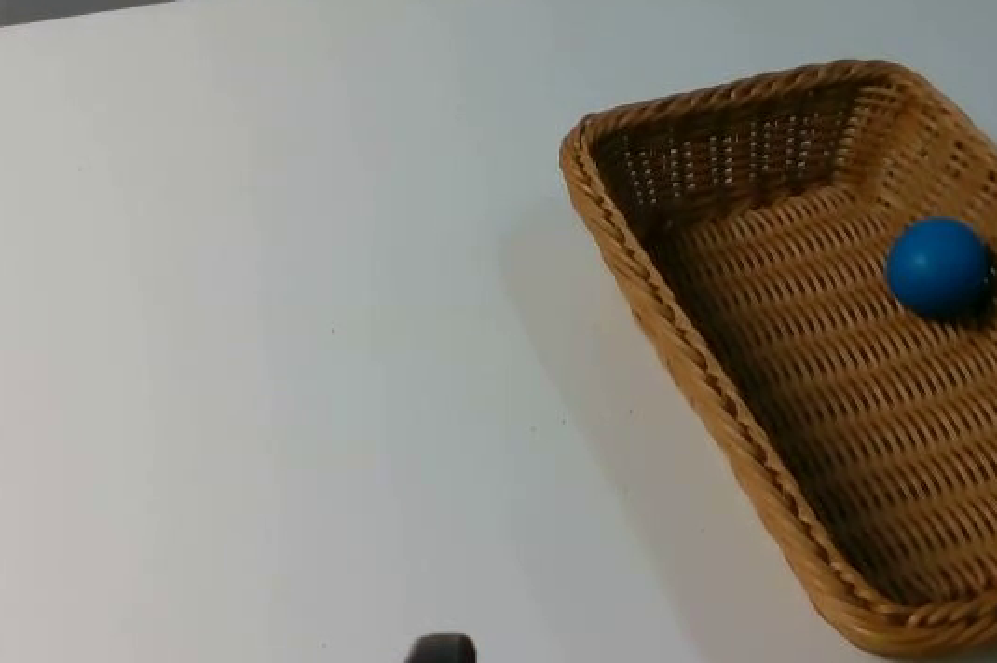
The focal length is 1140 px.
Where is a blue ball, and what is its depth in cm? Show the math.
Location: (938, 267)
Edge pixels: (939, 218), (939, 317)
Size in the image = 317 - 218 = 99 px
Actual size ~ 4.4 cm
Distance = focal length * actual size / size in the image = 1140 * 4.4 / 99 = 50.7 cm
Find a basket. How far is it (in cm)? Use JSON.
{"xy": [928, 466], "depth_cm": 47.6}
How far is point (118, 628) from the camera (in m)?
0.430
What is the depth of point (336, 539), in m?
0.458
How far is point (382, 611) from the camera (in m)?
0.437
